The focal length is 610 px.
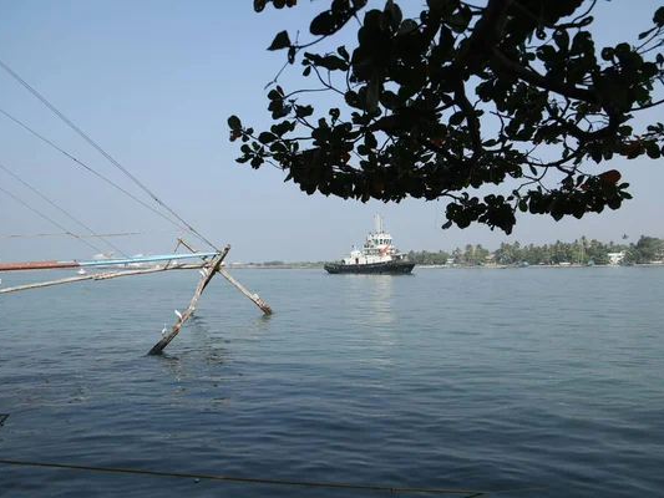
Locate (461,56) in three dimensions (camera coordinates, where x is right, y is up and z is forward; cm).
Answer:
(71, 106, 333)

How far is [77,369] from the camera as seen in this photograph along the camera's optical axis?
17095mm

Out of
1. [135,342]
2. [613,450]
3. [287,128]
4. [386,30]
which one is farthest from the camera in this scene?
[135,342]

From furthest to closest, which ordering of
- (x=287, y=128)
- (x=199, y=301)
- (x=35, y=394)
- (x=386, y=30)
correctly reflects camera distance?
(x=199, y=301), (x=35, y=394), (x=287, y=128), (x=386, y=30)

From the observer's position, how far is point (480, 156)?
4738mm

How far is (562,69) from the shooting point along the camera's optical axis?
367 cm

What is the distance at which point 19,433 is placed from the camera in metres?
10.4

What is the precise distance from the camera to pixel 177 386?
14.4m

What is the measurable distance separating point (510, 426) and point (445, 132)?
7653 millimetres

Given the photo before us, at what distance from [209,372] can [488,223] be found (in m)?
12.4

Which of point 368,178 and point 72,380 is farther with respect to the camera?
point 72,380

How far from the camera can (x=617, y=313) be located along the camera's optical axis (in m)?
34.2

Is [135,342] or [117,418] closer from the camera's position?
[117,418]

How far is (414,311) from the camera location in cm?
3796

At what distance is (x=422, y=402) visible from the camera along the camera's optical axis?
40.4ft

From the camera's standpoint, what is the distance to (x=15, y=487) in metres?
7.78

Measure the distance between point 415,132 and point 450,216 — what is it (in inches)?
61.0

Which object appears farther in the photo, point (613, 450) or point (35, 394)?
point (35, 394)

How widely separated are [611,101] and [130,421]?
9.94m

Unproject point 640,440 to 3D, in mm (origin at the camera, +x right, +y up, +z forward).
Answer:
(4903, -3034, 9537)

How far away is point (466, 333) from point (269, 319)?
1162cm

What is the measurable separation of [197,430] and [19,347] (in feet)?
48.7

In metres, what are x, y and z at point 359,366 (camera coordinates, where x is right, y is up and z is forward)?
(0.77, -3.31, 17.10)
